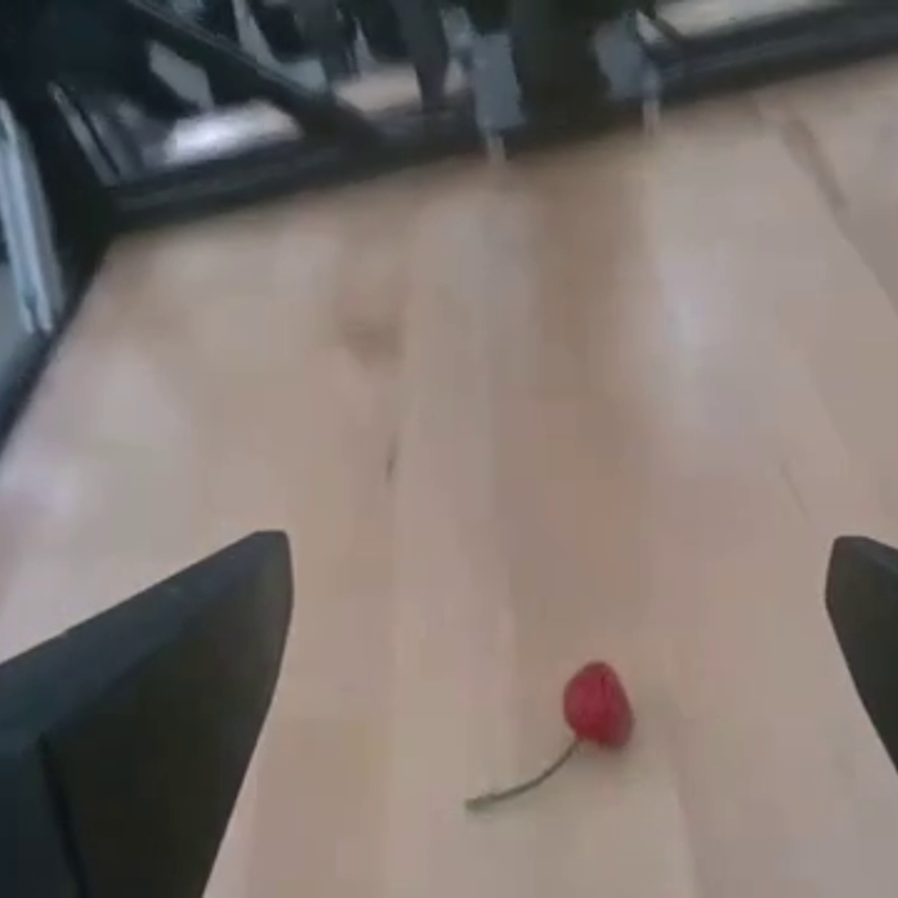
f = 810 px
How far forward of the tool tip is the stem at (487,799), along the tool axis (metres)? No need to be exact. 0.10
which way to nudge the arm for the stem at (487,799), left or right left
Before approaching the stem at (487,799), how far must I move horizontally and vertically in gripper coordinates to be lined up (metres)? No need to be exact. left 0.01, then down 0.14
